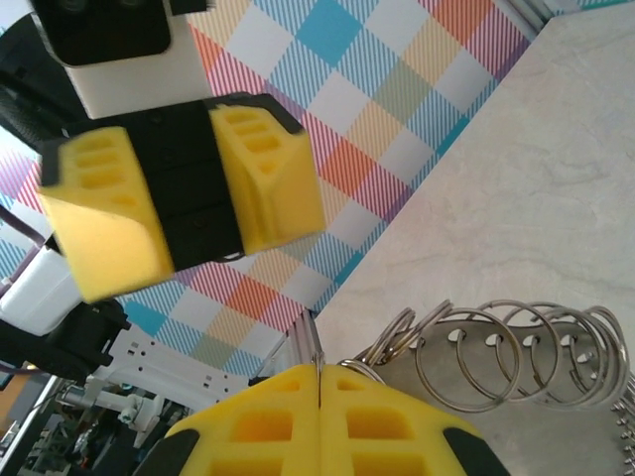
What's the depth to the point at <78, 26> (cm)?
Around 13.3 cm
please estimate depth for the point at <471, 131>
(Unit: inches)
Around 27.1 in
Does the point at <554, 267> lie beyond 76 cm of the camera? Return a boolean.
False
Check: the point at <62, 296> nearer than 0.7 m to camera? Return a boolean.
True
